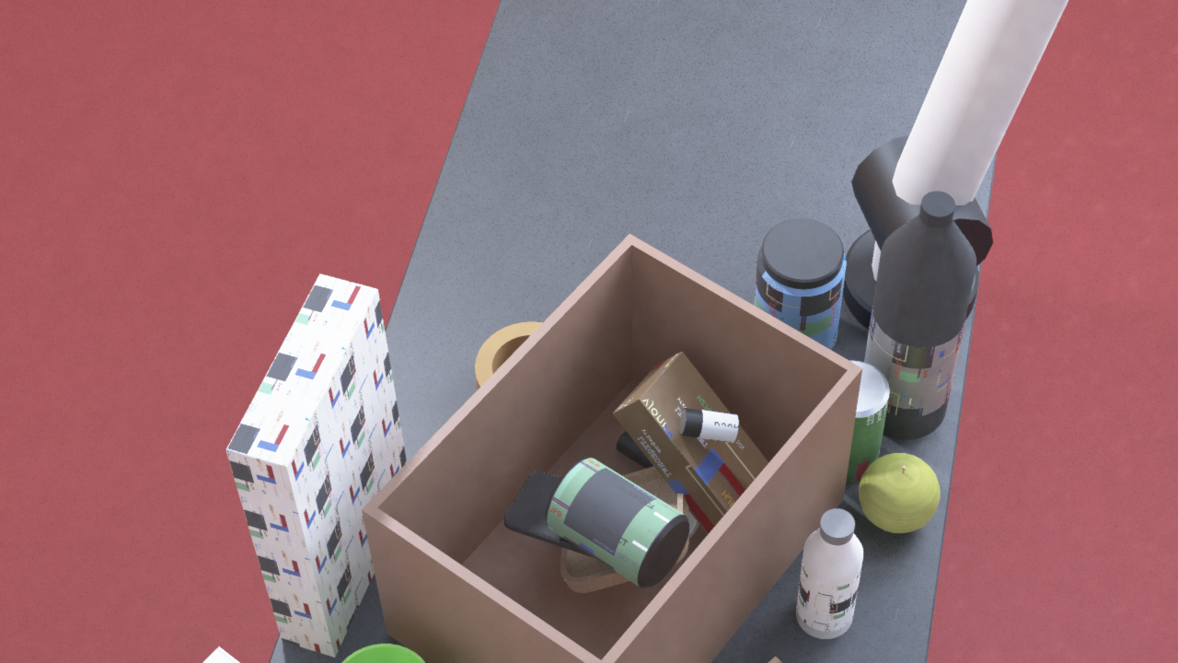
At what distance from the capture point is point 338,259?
3.357 meters

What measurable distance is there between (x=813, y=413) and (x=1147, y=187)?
1.800m

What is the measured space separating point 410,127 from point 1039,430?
1183 mm

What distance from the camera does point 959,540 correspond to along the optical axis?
3014 mm

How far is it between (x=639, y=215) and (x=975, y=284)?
0.370m

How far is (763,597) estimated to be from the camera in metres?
1.938

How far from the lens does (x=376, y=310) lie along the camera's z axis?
177.1cm

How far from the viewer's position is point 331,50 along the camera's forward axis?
3.644m

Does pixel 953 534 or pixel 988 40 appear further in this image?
pixel 953 534

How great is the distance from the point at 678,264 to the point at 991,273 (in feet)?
4.984

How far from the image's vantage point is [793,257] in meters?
2.006

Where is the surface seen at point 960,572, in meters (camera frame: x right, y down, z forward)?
(0.540, 0.350, 2.983)

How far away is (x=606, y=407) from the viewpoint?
2071 mm

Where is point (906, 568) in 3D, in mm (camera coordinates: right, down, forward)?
(302, 226, 1956)

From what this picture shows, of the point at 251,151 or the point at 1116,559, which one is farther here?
the point at 251,151

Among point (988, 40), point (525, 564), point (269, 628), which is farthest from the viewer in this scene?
point (269, 628)

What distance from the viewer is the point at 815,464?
73.16 inches
